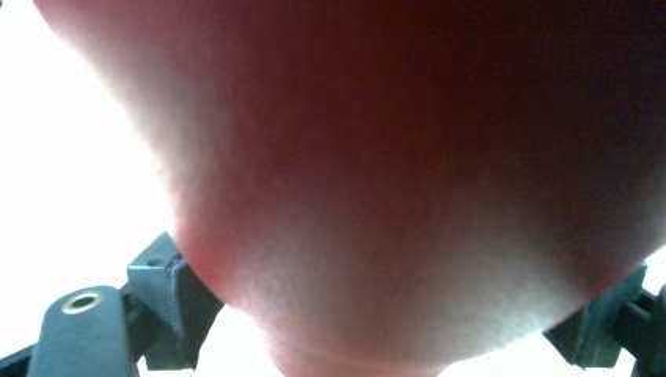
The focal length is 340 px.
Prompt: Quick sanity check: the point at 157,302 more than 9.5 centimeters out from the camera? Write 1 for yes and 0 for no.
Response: 0

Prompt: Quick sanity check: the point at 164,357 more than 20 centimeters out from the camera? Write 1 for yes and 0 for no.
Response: 0

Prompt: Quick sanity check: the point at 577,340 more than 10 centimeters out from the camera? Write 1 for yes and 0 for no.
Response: 0

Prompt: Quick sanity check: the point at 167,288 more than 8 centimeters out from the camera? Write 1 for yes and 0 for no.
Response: 0

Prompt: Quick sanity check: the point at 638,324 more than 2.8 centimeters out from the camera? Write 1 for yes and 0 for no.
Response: 1

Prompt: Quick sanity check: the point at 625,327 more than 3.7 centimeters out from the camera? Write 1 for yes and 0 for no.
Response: 1

